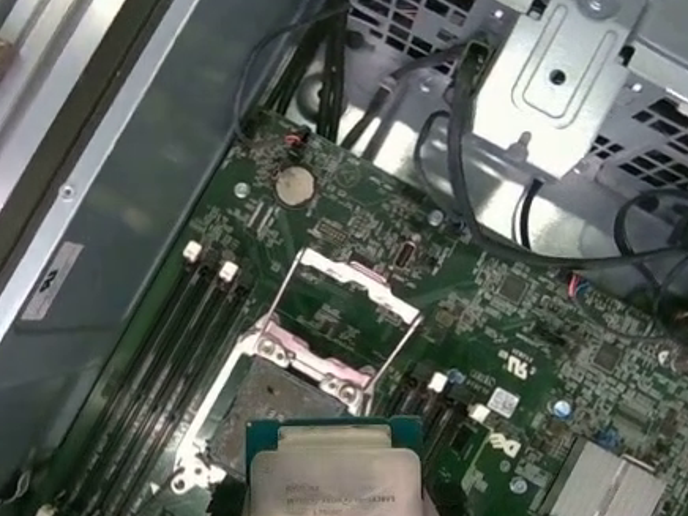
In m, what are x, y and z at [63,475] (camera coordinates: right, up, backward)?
(-0.141, -0.110, -0.304)

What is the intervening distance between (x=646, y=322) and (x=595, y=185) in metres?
0.076

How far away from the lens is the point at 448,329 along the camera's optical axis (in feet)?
1.053

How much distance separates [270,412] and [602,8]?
230 mm

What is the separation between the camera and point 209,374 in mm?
312

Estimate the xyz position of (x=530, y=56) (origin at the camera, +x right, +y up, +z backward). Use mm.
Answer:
(73, 79, -250)

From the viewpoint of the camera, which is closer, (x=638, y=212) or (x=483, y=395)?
(x=483, y=395)

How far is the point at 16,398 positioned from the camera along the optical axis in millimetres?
232

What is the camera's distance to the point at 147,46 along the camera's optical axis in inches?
6.88

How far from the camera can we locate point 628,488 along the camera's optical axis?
12.24 inches

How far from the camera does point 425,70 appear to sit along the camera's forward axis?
1.112ft

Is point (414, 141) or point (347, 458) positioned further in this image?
point (414, 141)

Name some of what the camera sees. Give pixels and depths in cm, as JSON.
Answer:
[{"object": "cpu cover", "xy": [314, 355], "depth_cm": 30.9}]

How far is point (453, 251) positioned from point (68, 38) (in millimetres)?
247

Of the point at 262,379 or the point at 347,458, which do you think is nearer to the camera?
the point at 347,458

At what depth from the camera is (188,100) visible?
0.239m

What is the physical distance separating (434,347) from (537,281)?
62 millimetres

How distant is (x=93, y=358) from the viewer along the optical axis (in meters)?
0.294
